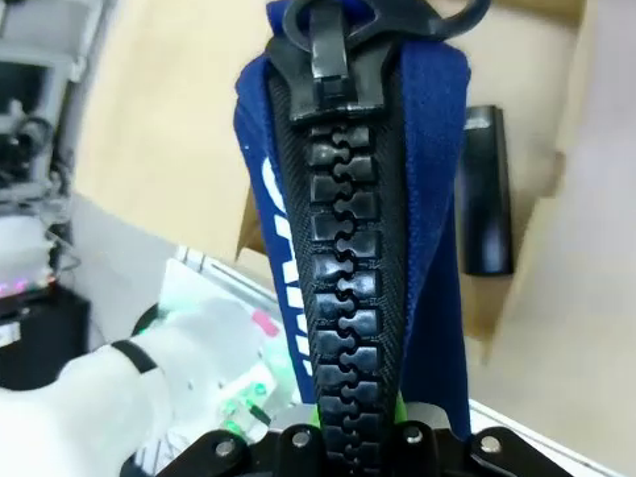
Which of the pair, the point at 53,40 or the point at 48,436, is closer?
the point at 48,436

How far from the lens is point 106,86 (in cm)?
38.5

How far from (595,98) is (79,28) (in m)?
2.076

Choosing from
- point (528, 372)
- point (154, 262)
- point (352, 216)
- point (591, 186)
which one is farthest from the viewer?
point (154, 262)

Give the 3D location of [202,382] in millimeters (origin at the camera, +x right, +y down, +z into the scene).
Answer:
(-129, 158, 503)

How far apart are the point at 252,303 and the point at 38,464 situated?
34.1 centimetres

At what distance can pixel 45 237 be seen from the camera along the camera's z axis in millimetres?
1989

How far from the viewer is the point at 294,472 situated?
0.307ft

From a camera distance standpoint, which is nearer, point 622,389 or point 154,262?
point 622,389

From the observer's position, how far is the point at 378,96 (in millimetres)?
92

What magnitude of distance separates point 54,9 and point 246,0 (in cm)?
215.3

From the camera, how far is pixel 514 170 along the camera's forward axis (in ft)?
1.044

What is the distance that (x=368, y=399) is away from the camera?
0.305ft

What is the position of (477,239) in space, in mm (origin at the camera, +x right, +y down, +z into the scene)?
(109, 0, 317)

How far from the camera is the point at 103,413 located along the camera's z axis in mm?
376

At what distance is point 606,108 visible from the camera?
0.929 feet

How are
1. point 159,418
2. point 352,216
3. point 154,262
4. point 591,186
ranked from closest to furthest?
point 352,216, point 591,186, point 159,418, point 154,262

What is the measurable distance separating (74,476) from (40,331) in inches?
67.36

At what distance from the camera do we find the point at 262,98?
0.336ft

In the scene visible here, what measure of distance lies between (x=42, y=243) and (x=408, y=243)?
2.296 metres

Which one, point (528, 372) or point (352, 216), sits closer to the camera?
point (352, 216)

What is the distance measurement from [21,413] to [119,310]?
5.688ft

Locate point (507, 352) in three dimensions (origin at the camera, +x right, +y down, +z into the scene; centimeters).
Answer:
(14.3, 8.5, 33.5)
